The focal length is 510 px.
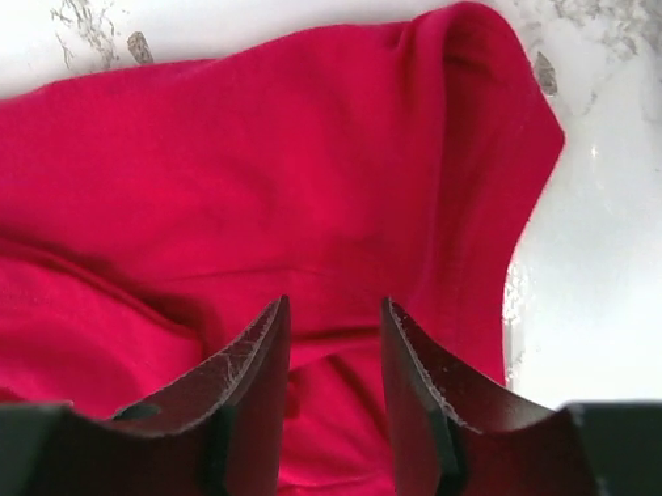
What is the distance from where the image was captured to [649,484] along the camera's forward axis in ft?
0.101

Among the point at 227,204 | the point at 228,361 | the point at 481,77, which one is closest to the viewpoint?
the point at 228,361

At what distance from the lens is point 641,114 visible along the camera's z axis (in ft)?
0.485

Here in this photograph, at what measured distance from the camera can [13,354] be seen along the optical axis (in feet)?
0.630

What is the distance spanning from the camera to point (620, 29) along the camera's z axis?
0.142 meters

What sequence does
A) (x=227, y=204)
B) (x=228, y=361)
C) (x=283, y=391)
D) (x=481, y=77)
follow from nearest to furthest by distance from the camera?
1. (x=228, y=361)
2. (x=283, y=391)
3. (x=481, y=77)
4. (x=227, y=204)

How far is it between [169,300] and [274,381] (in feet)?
0.281

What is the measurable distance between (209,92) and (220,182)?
0.094 ft

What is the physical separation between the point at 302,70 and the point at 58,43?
0.290ft

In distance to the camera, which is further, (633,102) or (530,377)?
(530,377)

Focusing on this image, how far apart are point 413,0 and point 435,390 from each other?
11.7 centimetres

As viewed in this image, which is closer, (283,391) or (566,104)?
(283,391)

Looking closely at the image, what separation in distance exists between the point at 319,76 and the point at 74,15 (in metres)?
0.088

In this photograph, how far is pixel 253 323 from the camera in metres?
0.126

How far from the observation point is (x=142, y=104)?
162 mm

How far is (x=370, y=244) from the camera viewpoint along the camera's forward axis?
16.7 centimetres

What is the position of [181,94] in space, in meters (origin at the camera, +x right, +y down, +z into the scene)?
(-0.046, -0.048, 0.159)

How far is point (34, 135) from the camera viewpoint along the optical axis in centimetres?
17.2

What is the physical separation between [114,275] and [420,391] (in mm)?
139

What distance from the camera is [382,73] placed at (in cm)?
14.9

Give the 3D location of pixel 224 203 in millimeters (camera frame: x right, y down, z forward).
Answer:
(-35, -15, 171)

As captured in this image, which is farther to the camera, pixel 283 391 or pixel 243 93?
pixel 243 93

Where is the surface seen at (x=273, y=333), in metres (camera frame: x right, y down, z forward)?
(-0.013, 0.019, 0.117)
